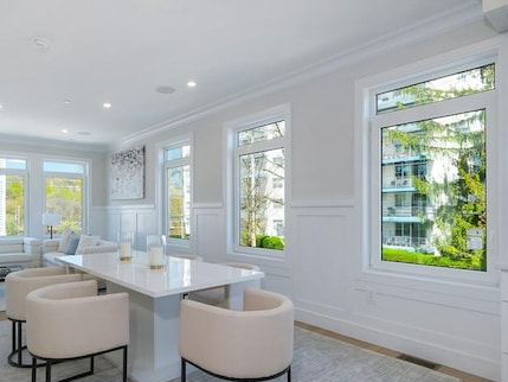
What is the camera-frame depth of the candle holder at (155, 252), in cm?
264.6
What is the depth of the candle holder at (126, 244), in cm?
299.6
